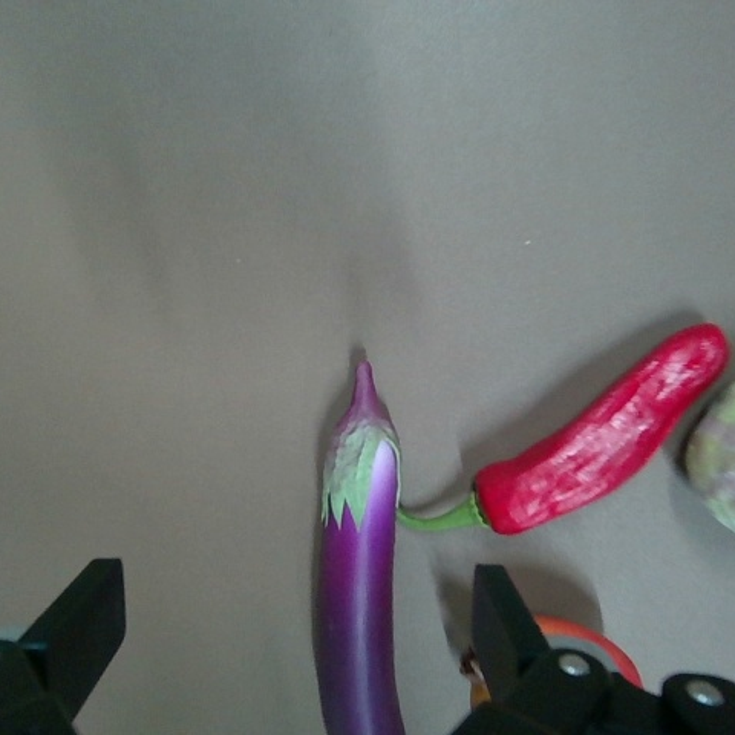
- From which side of the photo should a sideways-moving cover start so that the red chili pepper located at (582, 463) stays visible longer than the purple eggplant, left or right?
Options: left | right
- left
- To list the purple eggplant ahead of the red chili pepper located at (582, 463) when naming things across the image from one edge to the other, which edge, right or left, do you begin at?
Options: left | right
- left
